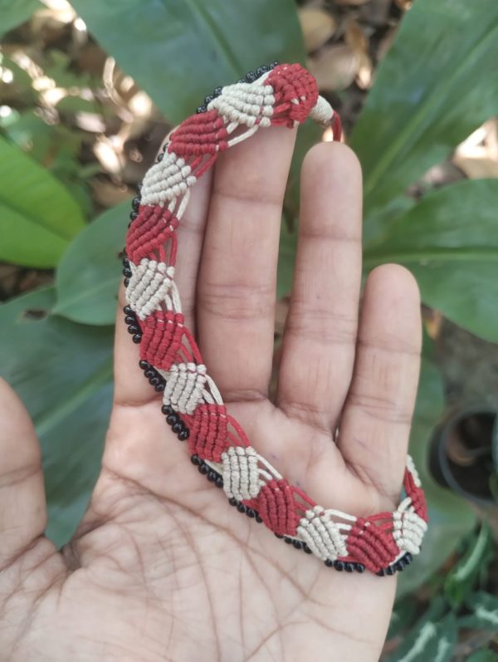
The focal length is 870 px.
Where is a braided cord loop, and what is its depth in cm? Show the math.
Location: (186, 359)
Opposite edges: (182, 122), (327, 562)
Size in the image = sqrt((327 - 182)^2 + (562 - 122)^2) = 463 px
Real size: about 12.3 cm
Distance from the camera = focal length * real size / size in the image = 870 * 12.3 / 463 = 23.1 cm
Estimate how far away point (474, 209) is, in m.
0.274
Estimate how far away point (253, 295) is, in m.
0.241
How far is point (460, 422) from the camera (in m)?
0.347
